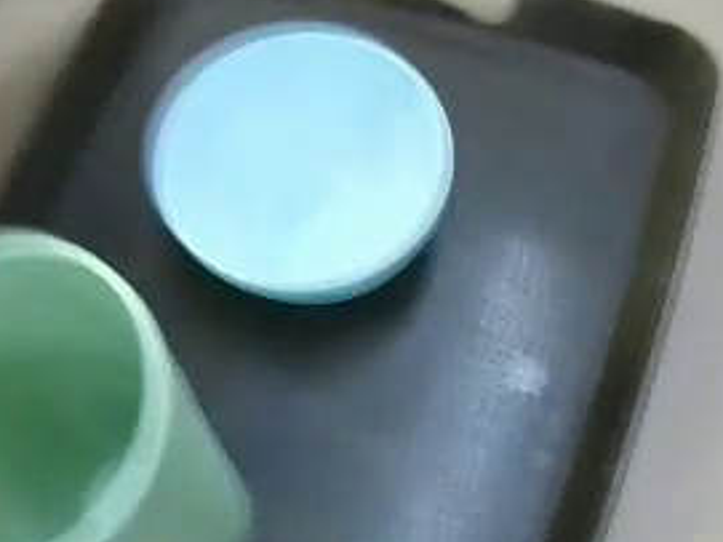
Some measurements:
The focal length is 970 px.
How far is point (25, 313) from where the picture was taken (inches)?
Point (25, 313) lies at roughly 10.3 inches from the camera.

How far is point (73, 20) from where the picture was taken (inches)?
Point (73, 20) lies at roughly 18.9 inches from the camera.

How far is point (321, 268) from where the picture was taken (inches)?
Point (321, 268) lies at roughly 13.6 inches from the camera.

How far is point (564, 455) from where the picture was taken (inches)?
Point (564, 455) lies at roughly 14.4 inches from the camera.

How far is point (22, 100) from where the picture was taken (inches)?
Point (22, 100) lies at roughly 18.1 inches from the camera.

